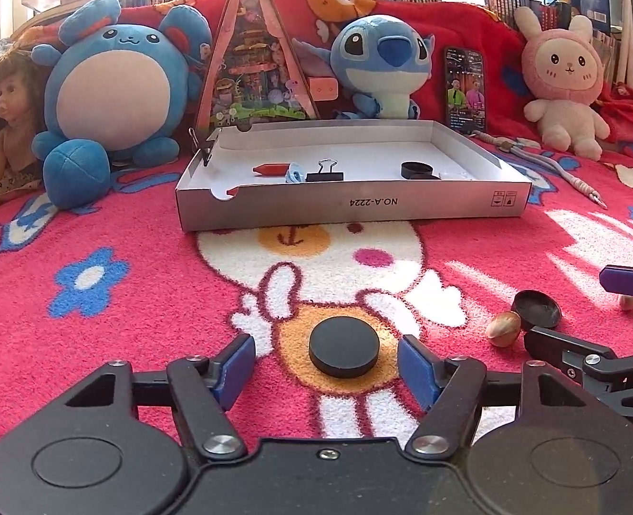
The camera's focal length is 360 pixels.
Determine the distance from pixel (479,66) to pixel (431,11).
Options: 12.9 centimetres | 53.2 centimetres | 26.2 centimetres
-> 12.9 centimetres
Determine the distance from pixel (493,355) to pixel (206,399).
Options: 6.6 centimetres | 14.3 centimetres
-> 14.3 centimetres
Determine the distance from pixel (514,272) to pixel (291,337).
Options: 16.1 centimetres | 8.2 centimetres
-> 16.1 centimetres
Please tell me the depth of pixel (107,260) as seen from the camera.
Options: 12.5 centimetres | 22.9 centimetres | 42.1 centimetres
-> 22.9 centimetres
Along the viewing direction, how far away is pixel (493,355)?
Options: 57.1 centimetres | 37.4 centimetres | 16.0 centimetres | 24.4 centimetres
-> 16.0 centimetres
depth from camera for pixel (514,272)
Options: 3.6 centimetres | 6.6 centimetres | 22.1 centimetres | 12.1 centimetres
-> 22.1 centimetres
